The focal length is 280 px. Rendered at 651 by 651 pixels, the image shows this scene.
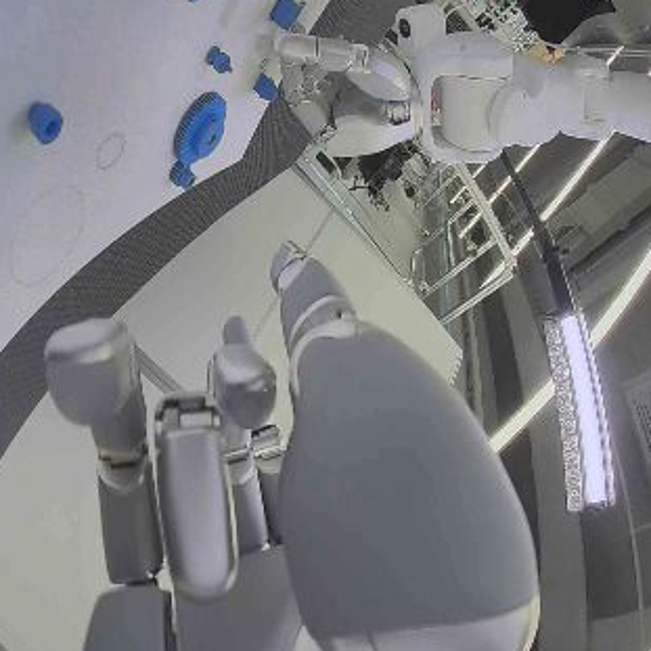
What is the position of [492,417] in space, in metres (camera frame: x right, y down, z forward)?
(1.538, 0.633, 2.272)

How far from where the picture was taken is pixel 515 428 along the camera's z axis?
4.445 ft

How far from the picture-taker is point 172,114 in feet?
0.65

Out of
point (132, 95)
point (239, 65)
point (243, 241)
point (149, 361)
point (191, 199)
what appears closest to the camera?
point (132, 95)

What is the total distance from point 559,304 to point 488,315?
2.62 meters

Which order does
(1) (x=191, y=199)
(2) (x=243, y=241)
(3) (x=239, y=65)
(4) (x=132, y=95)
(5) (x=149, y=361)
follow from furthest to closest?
(2) (x=243, y=241) > (5) (x=149, y=361) > (1) (x=191, y=199) > (3) (x=239, y=65) > (4) (x=132, y=95)

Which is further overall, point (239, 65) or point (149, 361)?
point (149, 361)

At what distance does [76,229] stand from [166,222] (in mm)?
189

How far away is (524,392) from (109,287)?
2803 millimetres

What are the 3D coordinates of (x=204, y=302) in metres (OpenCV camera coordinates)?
(-0.489, -0.083, 1.091)

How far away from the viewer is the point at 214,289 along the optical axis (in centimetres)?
112.9

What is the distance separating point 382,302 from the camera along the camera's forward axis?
135.0 centimetres

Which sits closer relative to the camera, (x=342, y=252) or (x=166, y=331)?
(x=166, y=331)

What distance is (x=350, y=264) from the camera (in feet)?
4.41

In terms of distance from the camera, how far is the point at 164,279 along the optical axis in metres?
0.98

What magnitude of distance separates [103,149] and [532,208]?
2.883 ft

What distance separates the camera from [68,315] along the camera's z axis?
0.754 feet

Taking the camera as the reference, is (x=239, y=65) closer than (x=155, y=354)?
Yes

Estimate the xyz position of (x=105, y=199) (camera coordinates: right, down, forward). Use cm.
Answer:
(-17.6, -8.8, 18.4)

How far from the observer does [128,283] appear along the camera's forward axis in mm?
346

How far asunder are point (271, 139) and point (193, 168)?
23.1 cm

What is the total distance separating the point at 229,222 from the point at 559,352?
1.24m

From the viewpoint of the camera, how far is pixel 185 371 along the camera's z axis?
1.00m
